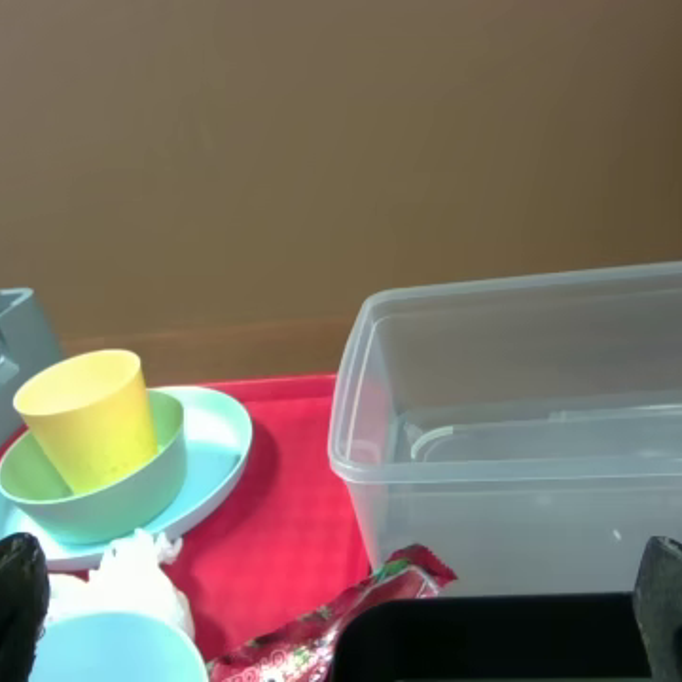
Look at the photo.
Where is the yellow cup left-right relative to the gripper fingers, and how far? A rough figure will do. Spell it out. Fifteen centimetres to the left.
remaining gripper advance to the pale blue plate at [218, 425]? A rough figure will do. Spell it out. Thirty centimetres.
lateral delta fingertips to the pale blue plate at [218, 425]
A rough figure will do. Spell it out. Nine centimetres to the left.
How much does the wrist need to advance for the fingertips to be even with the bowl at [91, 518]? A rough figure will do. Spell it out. Twenty centimetres.
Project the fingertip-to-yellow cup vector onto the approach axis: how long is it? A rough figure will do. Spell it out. Twenty-four centimetres.
